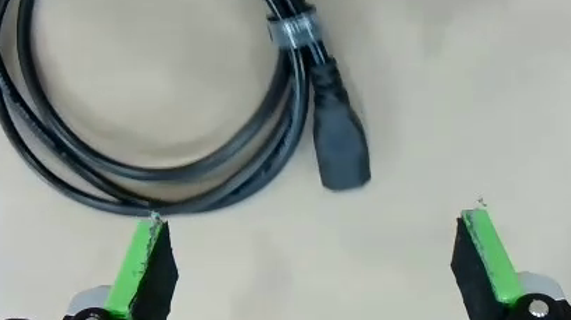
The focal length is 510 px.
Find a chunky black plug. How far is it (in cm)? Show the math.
Position in the image: (339, 136)
Edge pixels: (314, 129), (359, 120)
Size in the image = sqrt((359 - 314)^2 + (129 - 120)^2) = 46 px
Actual size: about 1.9 cm
Depth = focal length * actual size / size in the image = 510 * 1.9 / 46 = 21.1 cm
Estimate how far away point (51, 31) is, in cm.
20.8
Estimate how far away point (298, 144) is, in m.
0.229
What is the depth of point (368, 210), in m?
0.242
